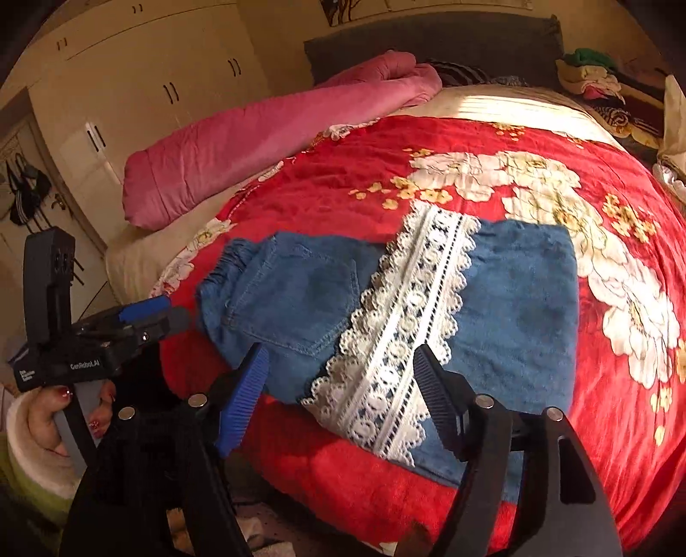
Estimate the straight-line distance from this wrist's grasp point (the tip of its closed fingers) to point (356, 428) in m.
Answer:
0.053

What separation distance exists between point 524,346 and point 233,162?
2.373 feet

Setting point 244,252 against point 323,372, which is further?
point 244,252

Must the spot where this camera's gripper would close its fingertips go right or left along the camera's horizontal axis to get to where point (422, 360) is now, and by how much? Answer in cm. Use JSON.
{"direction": "right", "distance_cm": 3.3}

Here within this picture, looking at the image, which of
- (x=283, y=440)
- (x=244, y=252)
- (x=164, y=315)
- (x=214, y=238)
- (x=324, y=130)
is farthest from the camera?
(x=324, y=130)

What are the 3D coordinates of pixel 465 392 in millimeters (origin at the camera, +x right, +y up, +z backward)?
(43, -38, -77)

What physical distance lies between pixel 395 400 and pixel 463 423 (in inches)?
3.51

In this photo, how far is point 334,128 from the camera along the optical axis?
603mm

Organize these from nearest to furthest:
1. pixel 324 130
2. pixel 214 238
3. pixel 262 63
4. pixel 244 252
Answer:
pixel 244 252
pixel 214 238
pixel 324 130
pixel 262 63

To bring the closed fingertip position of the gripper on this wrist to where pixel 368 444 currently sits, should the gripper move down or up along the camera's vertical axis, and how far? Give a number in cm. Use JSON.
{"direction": "down", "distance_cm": 6.0}

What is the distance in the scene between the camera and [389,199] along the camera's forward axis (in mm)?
335

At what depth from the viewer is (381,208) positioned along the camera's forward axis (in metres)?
0.329

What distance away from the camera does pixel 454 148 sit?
421mm

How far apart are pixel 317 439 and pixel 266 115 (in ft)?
2.504

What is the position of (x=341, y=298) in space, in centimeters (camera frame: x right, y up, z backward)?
(0.1, -1.4, -22.0)

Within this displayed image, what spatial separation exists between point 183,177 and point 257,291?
0.564 m

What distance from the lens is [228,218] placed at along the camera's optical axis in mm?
485

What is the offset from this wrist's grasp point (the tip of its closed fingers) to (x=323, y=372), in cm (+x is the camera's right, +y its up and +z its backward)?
(-1.4, -3.1, -5.8)

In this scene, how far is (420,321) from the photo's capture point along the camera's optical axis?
0.571 feet

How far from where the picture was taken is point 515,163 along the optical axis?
320 mm

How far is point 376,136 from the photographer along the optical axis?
0.549 meters

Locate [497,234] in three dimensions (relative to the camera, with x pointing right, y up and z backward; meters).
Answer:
(0.136, 0.041, -0.198)

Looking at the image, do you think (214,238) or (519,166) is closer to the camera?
(519,166)

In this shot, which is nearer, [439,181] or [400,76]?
[439,181]

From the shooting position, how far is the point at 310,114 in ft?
2.124

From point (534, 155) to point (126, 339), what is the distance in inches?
22.80

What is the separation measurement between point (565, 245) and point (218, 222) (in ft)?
1.794
